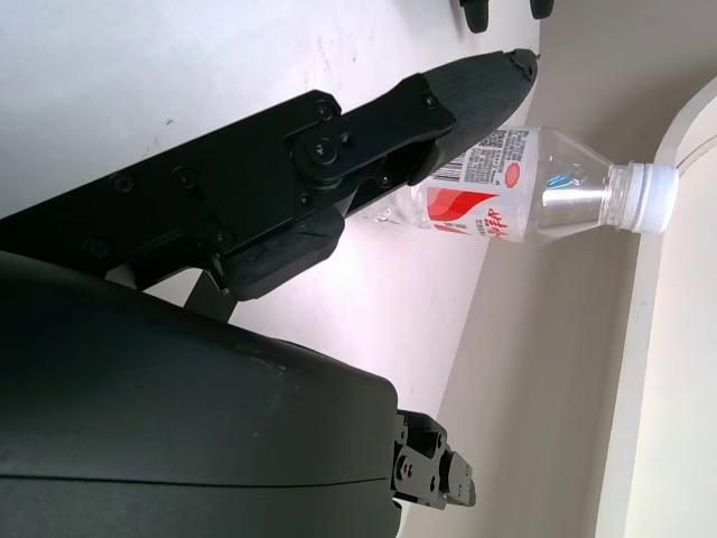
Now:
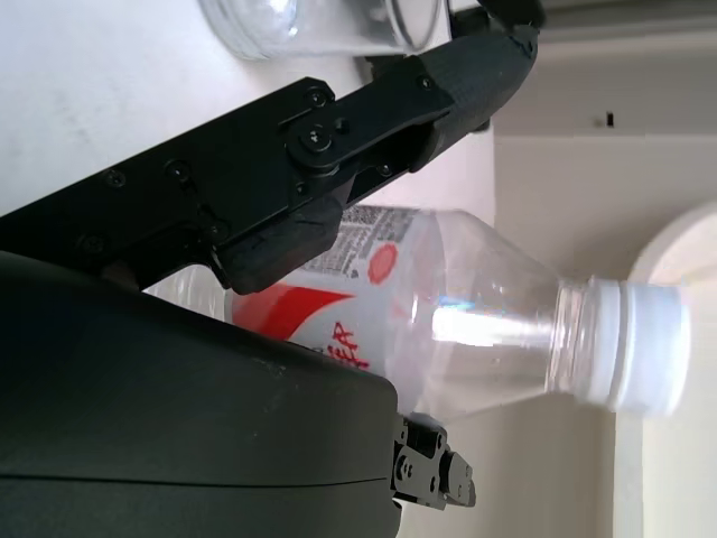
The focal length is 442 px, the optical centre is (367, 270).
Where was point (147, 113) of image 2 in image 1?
[349, 42]
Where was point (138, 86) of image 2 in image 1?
[346, 25]
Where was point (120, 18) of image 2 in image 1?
out of view
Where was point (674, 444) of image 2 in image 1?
[686, 277]
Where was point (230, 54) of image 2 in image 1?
out of view
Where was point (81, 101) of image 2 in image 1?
[327, 42]
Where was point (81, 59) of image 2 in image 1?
[328, 16]
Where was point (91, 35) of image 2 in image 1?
out of view
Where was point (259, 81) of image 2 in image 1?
[395, 0]
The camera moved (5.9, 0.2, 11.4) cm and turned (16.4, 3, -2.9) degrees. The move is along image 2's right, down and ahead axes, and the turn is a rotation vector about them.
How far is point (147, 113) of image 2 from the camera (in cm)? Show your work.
Match in image 1: (349, 42)
Lens distortion: small
Corrected for the turn = (349, 42) rotated by (-16.4, -3, 2.9) degrees = (336, 183)
Disparity in x = 336 - 147 = 189 px
Pixels from centre = 336 - 367 = -31 px
Depth = (focal length * move right - pixels from centre * move ahead) / disparity = (442 * 5.9 - (-31) * 11.4) / 189 = (2607.8 - (-353.4)) / 189 = 2961.2 / 189 = 15.7 cm
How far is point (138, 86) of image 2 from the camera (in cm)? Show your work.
Match in image 1: (346, 25)
Lens distortion: small
Corrected for the turn = (346, 25) rotated by (-16.4, -3, 2.9) degrees = (334, 170)
Disparity in x = 334 - 138 = 196 px
Pixels from centre = 334 - 367 = -33 px
Depth = (focal length * move right - pixels from centre * move ahead) / disparity = (442 * 5.9 - (-33) * 11.4) / 196 = (2607.8 - (-376.2)) / 196 = 2984 / 196 = 15.2 cm
